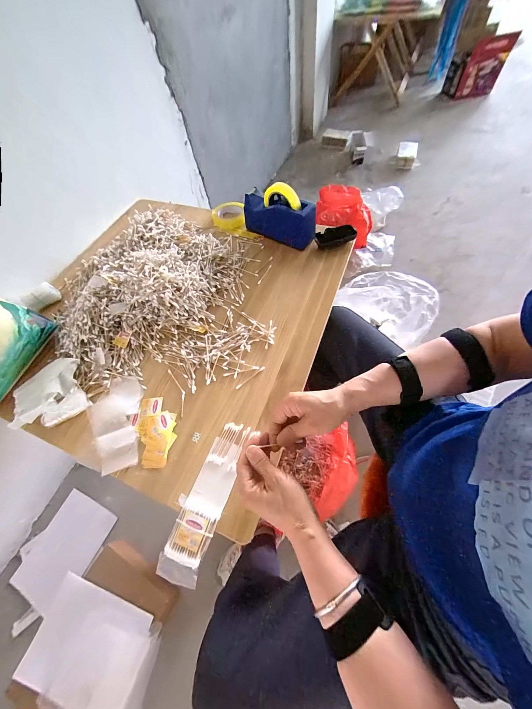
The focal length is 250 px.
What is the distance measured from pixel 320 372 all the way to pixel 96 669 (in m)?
1.16

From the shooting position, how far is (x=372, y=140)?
5.380ft

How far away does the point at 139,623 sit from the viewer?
79.5cm

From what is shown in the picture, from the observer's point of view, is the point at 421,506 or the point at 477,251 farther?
the point at 477,251

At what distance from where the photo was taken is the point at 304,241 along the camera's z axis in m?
0.76

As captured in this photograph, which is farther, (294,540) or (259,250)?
(259,250)

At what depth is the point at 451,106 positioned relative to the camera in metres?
1.83

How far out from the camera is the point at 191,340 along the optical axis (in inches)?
23.63

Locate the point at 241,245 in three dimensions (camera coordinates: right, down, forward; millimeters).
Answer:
(-76, -333, 764)

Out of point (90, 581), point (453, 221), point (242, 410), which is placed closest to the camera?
point (242, 410)

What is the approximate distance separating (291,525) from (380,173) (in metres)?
2.18

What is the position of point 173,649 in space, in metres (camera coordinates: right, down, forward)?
(-0.338, 1.074, 0.908)

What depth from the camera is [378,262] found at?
1399mm

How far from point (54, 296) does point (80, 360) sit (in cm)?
24.8

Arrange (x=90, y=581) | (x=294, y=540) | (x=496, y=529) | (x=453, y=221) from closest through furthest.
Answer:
(x=496, y=529) → (x=294, y=540) → (x=90, y=581) → (x=453, y=221)

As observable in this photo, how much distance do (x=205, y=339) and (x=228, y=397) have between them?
0.532 ft

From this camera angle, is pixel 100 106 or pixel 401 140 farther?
pixel 401 140

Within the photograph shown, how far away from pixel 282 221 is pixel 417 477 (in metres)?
0.68

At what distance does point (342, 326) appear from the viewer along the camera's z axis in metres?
0.62

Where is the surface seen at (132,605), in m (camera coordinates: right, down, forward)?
(-0.448, 0.844, 0.837)

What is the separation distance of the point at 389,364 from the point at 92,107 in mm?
1532

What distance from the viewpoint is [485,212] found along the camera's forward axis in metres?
1.71

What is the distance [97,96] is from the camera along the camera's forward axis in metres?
0.99
